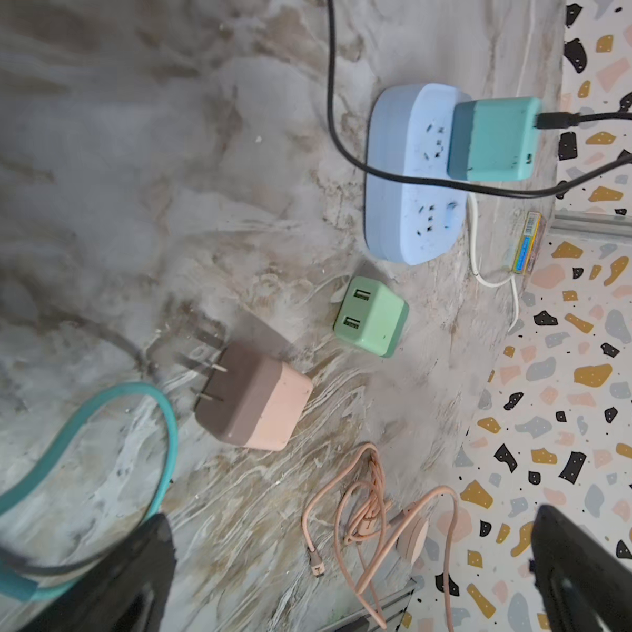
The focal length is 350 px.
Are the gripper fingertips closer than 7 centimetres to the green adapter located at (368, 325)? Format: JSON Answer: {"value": false}
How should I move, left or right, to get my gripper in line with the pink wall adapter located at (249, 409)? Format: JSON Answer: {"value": "left"}
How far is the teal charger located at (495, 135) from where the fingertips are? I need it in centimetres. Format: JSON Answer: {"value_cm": 20.9}
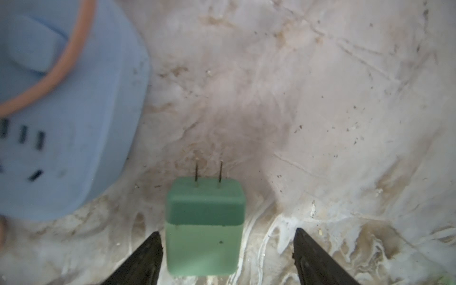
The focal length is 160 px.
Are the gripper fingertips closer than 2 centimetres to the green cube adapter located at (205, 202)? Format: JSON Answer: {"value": false}
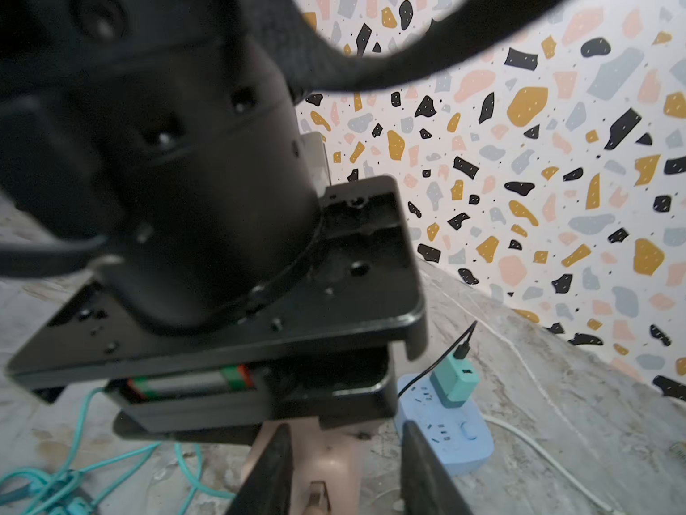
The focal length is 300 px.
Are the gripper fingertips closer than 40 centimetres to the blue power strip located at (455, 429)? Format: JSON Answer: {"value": true}
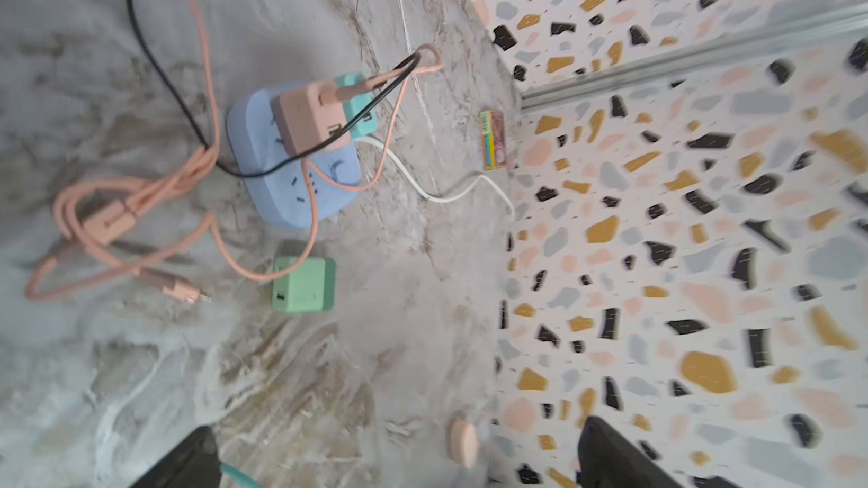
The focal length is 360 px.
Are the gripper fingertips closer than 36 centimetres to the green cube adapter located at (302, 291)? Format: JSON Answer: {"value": true}
